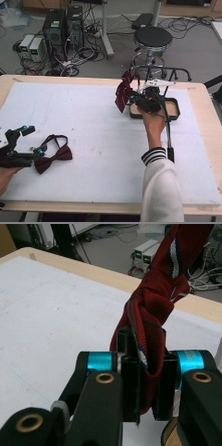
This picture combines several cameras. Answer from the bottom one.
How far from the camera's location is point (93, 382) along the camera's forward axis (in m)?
0.07

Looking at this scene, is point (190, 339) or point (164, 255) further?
point (190, 339)

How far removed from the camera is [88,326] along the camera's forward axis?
0.31m

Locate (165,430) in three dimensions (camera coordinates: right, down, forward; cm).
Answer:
(4.2, 7.4, 16.9)

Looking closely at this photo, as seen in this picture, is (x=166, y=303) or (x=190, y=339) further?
(x=190, y=339)

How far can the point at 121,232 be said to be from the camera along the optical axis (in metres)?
2.29

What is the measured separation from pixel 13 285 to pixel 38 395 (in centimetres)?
28.0

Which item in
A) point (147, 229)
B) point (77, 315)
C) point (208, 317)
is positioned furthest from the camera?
point (147, 229)

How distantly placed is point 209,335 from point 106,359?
219mm

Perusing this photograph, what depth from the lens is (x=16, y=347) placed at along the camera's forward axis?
12.05 inches

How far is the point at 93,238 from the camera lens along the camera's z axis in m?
2.28

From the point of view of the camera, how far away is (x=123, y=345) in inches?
3.94

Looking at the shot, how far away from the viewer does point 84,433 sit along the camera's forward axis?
4.8 cm

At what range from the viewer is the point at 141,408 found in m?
0.09

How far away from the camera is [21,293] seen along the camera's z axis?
16.16 inches

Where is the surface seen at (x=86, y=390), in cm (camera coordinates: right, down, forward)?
(-0.7, 1.6, 6.4)

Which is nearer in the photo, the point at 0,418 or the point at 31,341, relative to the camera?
the point at 0,418

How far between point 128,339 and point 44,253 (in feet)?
1.83

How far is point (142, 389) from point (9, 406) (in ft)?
0.67

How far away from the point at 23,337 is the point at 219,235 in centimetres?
145.8

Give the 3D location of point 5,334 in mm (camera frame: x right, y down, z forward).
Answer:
(-158, -1, 332)

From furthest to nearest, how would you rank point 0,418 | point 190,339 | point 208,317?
point 208,317, point 190,339, point 0,418

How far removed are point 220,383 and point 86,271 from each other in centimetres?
44.2
